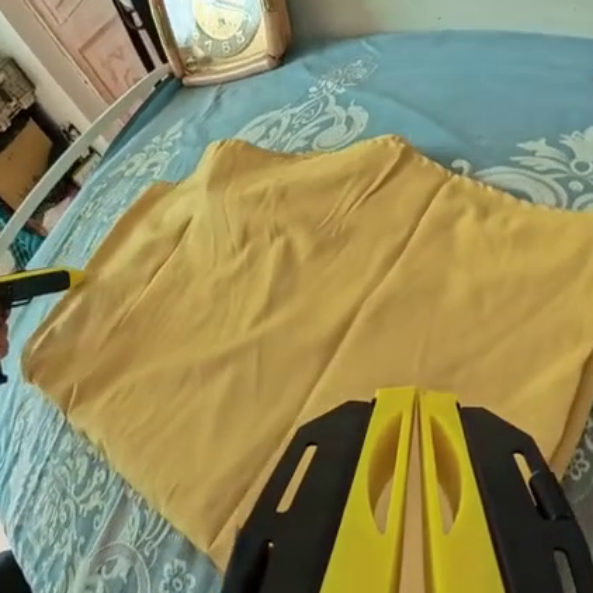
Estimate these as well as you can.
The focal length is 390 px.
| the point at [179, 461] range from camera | 0.285 meters |
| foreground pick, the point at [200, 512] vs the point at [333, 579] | the point at [333, 579] |
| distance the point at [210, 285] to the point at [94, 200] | 0.581 meters |
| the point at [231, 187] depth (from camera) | 0.445 meters |
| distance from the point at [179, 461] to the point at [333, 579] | 0.258 meters |
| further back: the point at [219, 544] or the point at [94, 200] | the point at [94, 200] |
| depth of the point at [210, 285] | 0.399 meters |
